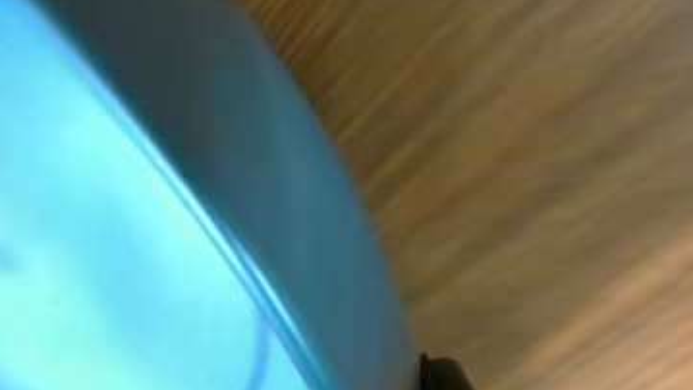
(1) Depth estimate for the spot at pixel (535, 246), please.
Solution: 11.1 cm or so.
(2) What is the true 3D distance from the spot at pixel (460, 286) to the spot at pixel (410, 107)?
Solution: Best guess: 3.8 cm.
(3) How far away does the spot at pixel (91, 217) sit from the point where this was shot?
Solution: Roughly 12.8 cm.
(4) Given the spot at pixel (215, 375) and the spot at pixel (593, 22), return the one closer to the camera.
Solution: The spot at pixel (593, 22) is closer to the camera.
